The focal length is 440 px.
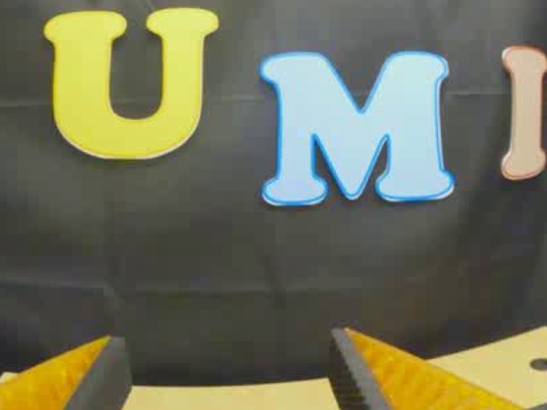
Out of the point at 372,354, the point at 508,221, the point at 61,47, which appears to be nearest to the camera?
the point at 372,354

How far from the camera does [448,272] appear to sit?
92.0cm

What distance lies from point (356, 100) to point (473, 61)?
0.317m

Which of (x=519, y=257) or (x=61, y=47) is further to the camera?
(x=519, y=257)

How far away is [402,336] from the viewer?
3.048ft

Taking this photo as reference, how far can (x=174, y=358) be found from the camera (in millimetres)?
864

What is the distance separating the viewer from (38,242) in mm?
780

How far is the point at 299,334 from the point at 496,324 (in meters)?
0.520

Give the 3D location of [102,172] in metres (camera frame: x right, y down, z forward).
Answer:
(-0.332, -0.065, 0.790)

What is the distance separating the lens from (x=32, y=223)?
0.774 metres

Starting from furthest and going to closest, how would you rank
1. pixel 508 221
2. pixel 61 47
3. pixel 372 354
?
1. pixel 508 221
2. pixel 61 47
3. pixel 372 354

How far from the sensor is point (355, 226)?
0.873 metres

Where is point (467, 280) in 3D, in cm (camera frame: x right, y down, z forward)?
(45.3, 21.2, 93.0)

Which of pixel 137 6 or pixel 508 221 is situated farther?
pixel 508 221

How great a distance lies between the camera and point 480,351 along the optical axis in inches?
32.29

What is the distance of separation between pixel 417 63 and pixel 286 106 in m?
0.307

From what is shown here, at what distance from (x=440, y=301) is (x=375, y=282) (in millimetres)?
182

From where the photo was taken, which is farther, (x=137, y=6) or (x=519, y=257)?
(x=519, y=257)

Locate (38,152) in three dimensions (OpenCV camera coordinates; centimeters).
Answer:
(-46.7, -10.7, 76.1)

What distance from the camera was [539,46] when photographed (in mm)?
875

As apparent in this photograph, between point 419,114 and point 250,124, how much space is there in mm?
357

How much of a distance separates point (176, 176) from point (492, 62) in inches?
30.28

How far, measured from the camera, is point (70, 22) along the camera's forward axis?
0.735 m
